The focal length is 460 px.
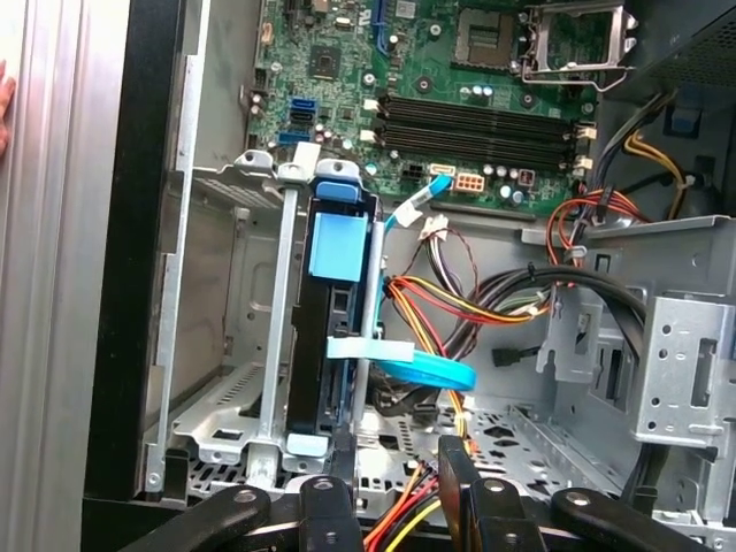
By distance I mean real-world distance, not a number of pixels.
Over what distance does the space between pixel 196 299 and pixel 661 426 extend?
241 millimetres

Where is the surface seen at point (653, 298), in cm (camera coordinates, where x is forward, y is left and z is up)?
(18.6, -11.8, -0.7)

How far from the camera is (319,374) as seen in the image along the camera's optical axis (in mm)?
193

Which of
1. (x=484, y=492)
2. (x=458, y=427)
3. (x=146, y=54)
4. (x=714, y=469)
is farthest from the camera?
(x=458, y=427)

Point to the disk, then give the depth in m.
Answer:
(335, 334), 0.190 m

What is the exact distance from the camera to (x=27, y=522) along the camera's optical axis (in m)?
0.354

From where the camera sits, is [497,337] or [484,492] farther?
[497,337]

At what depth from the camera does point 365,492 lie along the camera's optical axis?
0.591 feet

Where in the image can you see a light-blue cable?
[426,370]

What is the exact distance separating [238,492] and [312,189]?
12.2 centimetres

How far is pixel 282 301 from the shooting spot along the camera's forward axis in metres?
0.190

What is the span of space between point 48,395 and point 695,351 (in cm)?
42.1

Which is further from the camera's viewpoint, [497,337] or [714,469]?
[497,337]

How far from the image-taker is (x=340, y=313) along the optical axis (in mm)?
192

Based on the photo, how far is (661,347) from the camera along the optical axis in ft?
0.606

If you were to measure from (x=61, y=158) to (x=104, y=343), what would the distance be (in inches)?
9.66

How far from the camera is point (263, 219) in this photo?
0.338 m

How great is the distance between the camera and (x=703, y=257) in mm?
205

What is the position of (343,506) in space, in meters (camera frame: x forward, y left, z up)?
(0.099, 0.005, -0.049)
